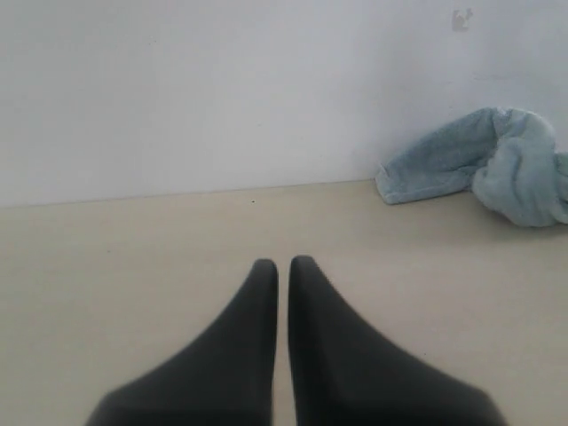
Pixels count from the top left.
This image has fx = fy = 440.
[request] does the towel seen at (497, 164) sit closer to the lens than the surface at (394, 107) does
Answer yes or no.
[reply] Yes.
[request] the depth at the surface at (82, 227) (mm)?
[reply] About 544 millimeters.
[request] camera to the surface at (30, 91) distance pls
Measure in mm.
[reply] About 560 millimeters.
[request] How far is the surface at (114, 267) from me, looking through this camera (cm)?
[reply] About 46.1 centimeters.
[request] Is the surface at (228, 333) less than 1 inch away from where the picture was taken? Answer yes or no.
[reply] No.
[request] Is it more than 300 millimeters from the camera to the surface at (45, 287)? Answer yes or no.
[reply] Yes.
